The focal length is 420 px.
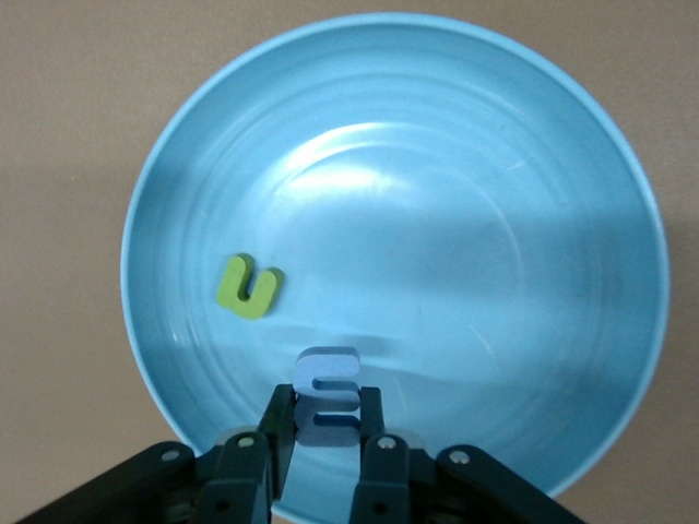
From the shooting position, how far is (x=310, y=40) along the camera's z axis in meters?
0.14

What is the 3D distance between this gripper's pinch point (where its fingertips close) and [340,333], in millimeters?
38

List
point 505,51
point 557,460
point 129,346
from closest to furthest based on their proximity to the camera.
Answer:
1. point 505,51
2. point 557,460
3. point 129,346

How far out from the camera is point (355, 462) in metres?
0.19

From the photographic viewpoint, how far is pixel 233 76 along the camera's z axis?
5.79 inches

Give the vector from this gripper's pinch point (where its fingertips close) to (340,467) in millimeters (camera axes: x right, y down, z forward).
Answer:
(5, 27, 23)

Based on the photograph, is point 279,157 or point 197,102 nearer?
point 197,102

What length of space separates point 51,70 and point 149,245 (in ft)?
0.29

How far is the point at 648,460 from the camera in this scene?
7.06 inches

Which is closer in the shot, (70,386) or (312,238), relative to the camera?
(312,238)

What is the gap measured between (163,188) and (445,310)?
12.2cm

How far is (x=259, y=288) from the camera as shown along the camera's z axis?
17.5cm

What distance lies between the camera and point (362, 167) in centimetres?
16.8

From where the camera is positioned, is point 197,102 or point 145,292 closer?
point 197,102

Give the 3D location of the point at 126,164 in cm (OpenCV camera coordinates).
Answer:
(-9.9, -4.5, 18.3)

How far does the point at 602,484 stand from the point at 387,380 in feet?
0.35

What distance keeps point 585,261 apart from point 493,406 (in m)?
0.07

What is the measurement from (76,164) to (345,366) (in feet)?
0.49

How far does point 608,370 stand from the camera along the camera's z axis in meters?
0.15

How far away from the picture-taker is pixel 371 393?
0.15 meters

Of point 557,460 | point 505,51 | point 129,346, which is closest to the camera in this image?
point 505,51

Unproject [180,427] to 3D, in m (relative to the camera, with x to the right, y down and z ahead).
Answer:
(-0.072, 0.067, 0.175)

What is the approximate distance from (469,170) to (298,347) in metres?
0.10

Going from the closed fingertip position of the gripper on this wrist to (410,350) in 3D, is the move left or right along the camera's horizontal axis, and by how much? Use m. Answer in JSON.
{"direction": "right", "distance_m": 0.034}

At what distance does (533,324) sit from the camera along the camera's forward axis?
170mm

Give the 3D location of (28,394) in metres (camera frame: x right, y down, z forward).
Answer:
(-0.165, 0.065, 0.213)

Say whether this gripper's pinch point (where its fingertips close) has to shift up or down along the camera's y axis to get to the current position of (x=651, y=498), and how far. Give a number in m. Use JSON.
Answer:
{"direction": "down", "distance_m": 0.038}
